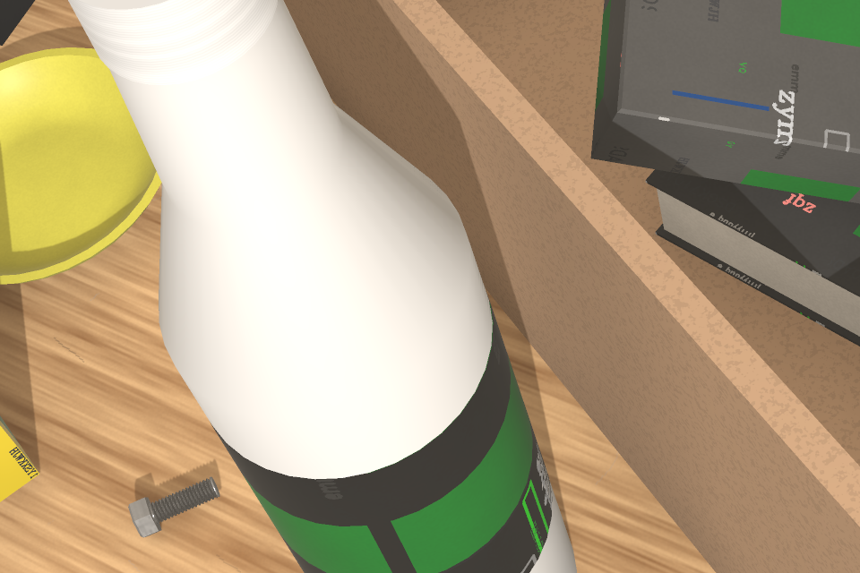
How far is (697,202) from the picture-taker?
47.3 centimetres

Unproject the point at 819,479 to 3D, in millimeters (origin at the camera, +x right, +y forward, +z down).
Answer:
(68, 324, 34)

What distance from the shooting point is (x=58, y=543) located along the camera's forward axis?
1.608 feet

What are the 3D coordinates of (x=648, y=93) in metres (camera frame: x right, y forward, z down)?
(0.050, 0.428, -0.044)

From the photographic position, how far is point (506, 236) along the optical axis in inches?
17.40

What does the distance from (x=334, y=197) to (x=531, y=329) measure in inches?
6.97

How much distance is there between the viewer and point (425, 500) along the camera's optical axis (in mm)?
363

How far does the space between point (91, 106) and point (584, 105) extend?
151 millimetres

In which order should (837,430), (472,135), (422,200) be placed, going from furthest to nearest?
(837,430), (472,135), (422,200)

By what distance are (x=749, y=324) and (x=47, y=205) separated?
210 mm

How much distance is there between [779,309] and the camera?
1.575 feet

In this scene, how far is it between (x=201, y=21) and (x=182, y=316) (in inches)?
3.00

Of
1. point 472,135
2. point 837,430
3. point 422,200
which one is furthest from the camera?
point 837,430

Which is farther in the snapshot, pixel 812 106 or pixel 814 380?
pixel 814 380

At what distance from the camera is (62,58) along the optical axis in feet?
1.855

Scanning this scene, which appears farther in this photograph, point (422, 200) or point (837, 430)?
point (837, 430)

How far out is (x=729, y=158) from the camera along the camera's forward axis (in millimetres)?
442

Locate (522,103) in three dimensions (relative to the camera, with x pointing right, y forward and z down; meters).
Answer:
(0.019, 0.383, -0.038)

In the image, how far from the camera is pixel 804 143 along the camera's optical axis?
431 mm

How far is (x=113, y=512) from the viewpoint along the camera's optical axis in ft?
1.614

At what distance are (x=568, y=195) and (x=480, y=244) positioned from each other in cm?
11.0

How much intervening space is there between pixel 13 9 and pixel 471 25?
5.95 inches

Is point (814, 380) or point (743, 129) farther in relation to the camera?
point (814, 380)
